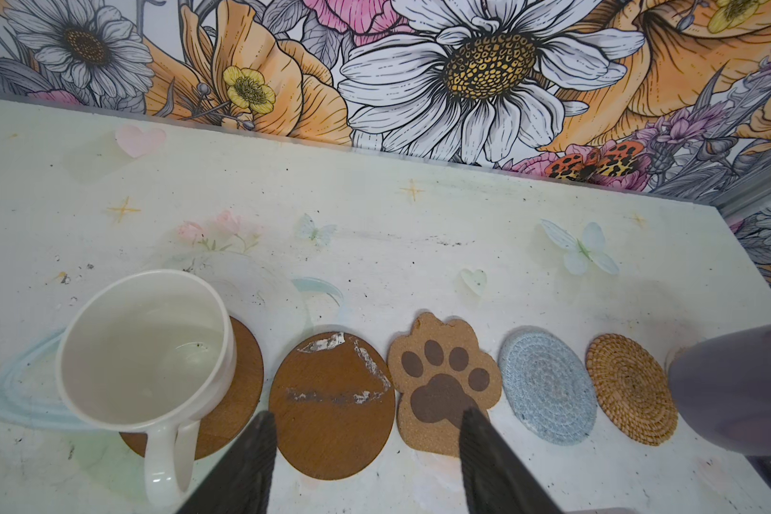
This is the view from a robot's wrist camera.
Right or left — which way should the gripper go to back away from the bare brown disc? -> Right
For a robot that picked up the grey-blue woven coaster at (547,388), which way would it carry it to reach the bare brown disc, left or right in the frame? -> Left
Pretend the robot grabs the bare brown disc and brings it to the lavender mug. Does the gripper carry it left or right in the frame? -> Right
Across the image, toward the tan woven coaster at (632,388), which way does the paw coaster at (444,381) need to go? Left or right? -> Right
